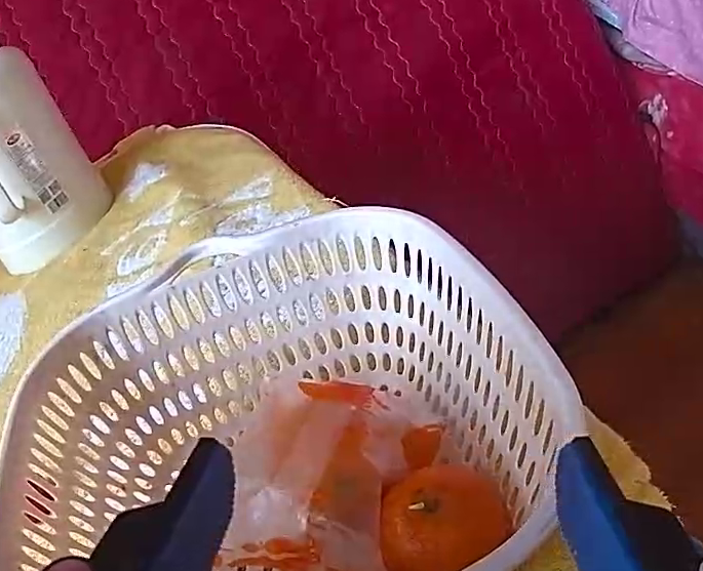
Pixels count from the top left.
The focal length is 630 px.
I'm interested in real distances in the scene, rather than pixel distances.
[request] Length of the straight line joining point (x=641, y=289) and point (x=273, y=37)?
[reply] 838 mm.
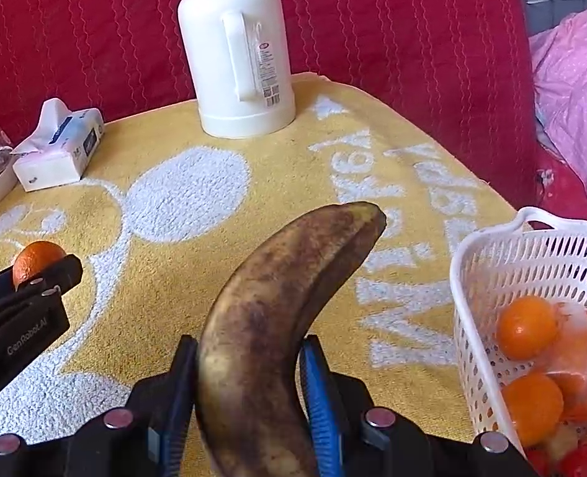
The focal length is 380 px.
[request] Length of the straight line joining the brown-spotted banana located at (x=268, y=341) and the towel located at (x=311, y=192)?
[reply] 249 mm.
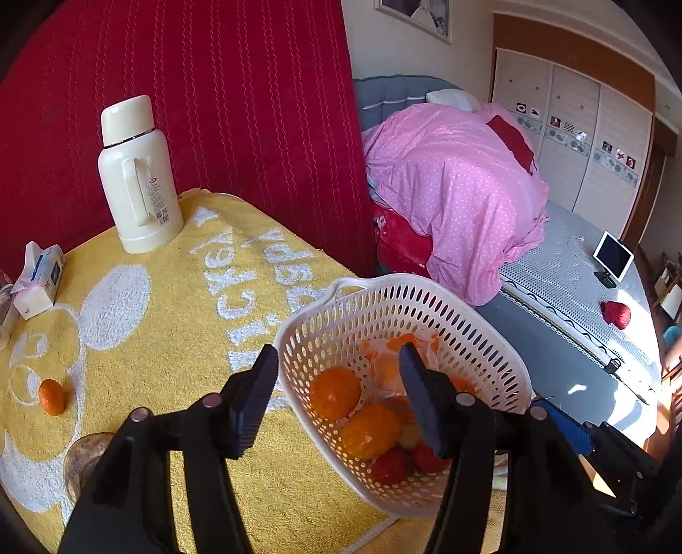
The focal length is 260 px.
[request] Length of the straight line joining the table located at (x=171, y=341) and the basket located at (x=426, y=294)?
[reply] 261 mm.
